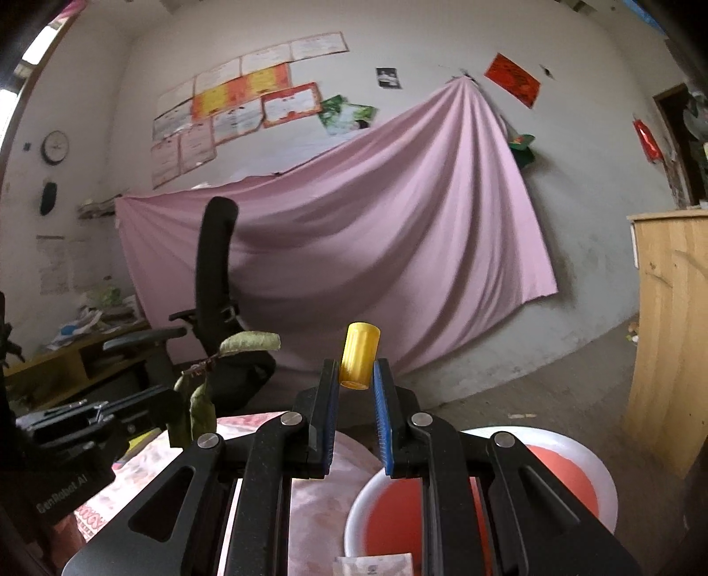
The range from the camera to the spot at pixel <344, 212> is 1026 millimeters.
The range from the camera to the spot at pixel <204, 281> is 595 millimeters.
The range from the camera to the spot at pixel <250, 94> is 1008 millimeters.
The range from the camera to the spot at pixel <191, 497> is 43 millimeters.
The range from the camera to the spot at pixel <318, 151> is 1041 millimeters.
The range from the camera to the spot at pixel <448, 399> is 1143 millimeters.
